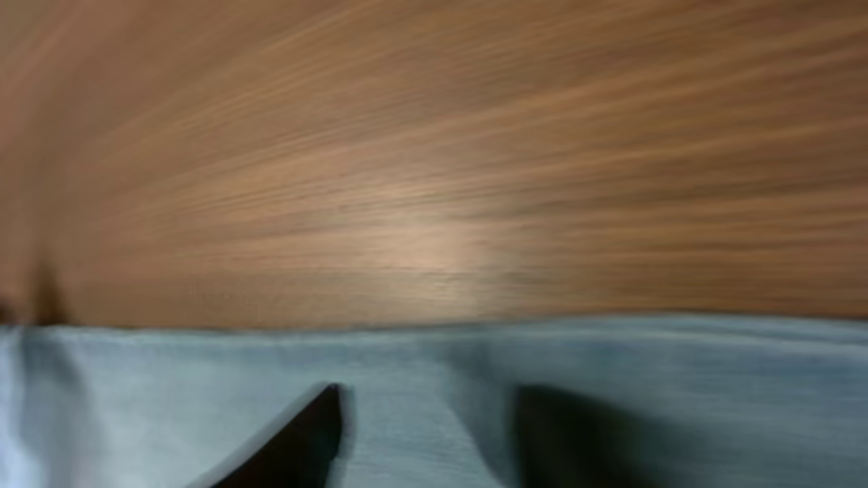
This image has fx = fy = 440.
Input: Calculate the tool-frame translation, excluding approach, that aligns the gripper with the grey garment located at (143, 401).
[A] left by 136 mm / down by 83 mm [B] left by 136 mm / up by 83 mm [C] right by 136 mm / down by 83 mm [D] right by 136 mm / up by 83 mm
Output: [A]
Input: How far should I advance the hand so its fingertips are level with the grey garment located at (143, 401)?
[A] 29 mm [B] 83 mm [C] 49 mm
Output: [B]
